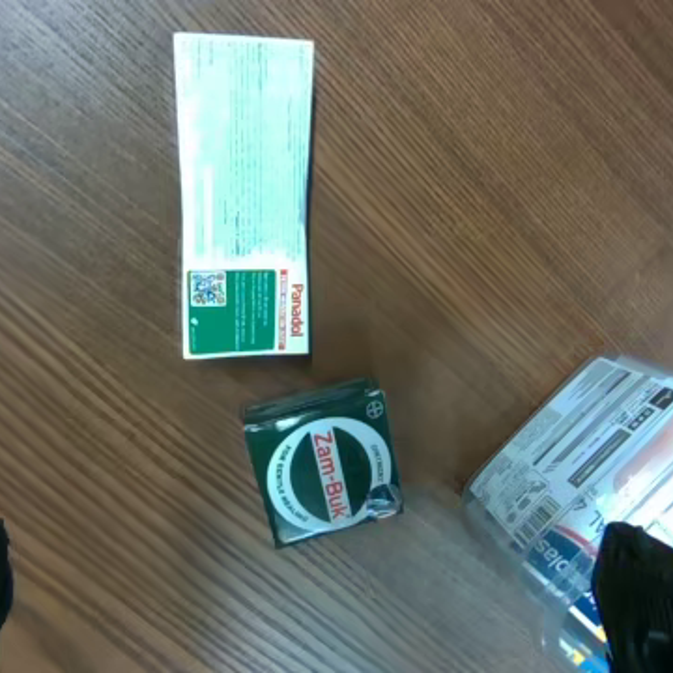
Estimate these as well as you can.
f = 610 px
Input: open gripper how much for the small dark green Zam-Buk box at 318,438? Answer in cm. Roughly is fine. Format: JSON
Output: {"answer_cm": 6}
Input: Which is the closer of the two, the green-and-white box at 243,75 or the small dark green Zam-Buk box at 318,438? Format: JSON
Output: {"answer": "green-and-white box"}
